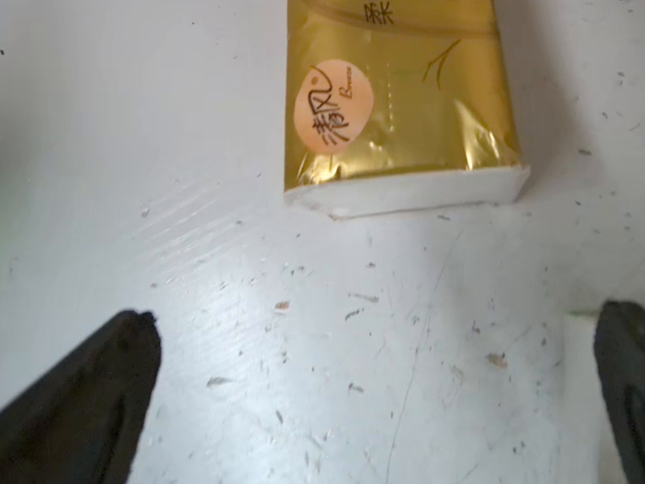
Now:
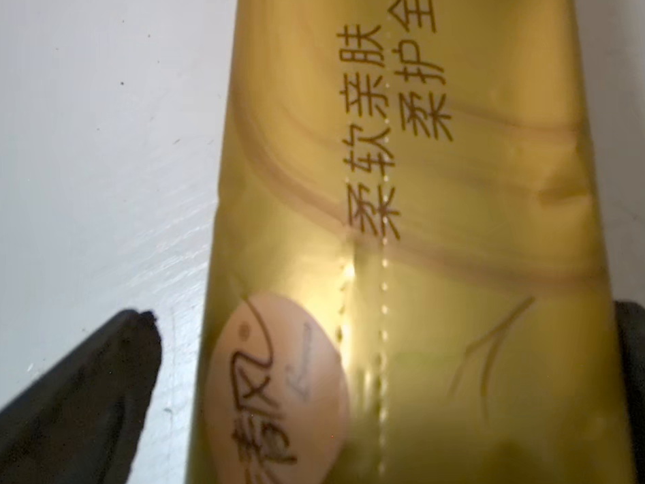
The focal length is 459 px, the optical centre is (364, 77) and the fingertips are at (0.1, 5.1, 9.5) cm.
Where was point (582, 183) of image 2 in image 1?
out of view
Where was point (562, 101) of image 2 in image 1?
out of view
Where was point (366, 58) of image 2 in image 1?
out of view
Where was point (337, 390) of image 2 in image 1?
[366, 91]
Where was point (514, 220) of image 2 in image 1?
[450, 8]
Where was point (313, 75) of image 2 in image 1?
out of view
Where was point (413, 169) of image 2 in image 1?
out of view
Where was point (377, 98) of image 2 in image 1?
out of view
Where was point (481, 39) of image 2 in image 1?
out of view
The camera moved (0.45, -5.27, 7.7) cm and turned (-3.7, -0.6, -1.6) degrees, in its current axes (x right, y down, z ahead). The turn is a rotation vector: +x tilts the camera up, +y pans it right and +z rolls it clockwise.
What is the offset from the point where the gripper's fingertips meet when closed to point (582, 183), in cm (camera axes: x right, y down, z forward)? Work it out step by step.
In image 1: out of view, so can't triangulate
Estimated depth: about 7.7 cm
Right of the camera: about 3.6 cm
Down from the camera: about 1.6 cm
From the fingertips = (right, down, depth) - fingertips = (3.6, 1.6, 7.7) - (0.1, 5.1, 9.5) = (3.5, -3.5, -1.8) cm
Between the fingers? no
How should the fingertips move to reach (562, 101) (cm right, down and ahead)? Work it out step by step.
In image 1: out of view, so can't triangulate
Estimated depth: about 8.1 cm
Right of the camera = (x - centre x) * depth / focal length = (562 - 364) * 8.1 / 459 = 3.5 cm
Down from the camera = (y - centre y) * depth / focal length = (101 - 77) * 8.1 / 459 = 0.4 cm
From the fingertips = (right, down, depth) - fingertips = (3.5, 0.4, 8.1) - (0.1, 5.1, 9.5) = (3.4, -4.7, -1.4) cm
Between the fingers? no
